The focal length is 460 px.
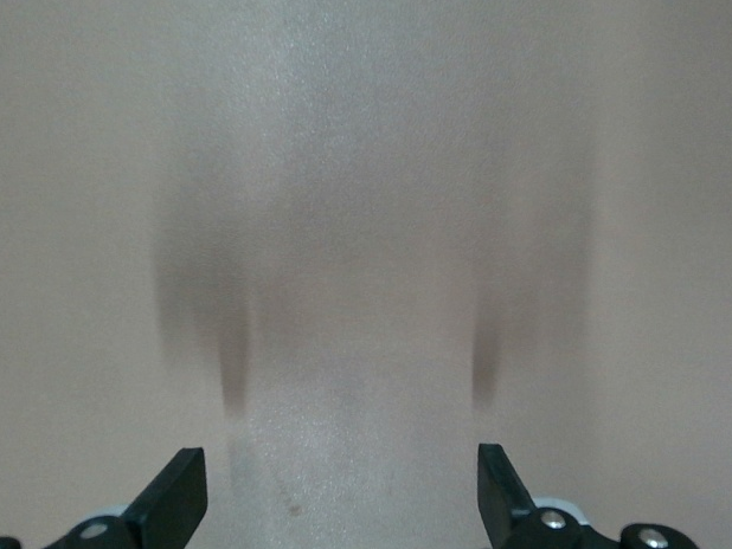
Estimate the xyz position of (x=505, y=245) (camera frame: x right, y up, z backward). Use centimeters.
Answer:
(4.7, 1.0, -15.3)

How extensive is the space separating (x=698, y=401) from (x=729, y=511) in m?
0.04

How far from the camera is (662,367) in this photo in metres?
0.16

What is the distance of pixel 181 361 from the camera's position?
0.511 feet

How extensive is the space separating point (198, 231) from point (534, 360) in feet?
0.40

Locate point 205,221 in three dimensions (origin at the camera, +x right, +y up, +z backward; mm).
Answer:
(-52, 17, -151)

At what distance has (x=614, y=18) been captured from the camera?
146 mm

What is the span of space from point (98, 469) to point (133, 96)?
0.13 metres

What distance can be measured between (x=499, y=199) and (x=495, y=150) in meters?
0.02

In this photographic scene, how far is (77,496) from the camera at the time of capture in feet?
0.53

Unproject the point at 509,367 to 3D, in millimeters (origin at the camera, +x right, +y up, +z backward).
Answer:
(50, -32, -156)

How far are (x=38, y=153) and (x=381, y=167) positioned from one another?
0.11 m

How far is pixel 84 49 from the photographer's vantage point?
0.15 metres

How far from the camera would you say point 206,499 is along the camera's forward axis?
15.2 centimetres

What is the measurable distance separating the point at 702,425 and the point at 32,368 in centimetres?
23.4

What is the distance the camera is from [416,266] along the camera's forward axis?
15.2 cm

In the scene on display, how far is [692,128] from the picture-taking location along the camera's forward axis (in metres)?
0.15

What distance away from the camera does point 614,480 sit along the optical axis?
16.0 cm
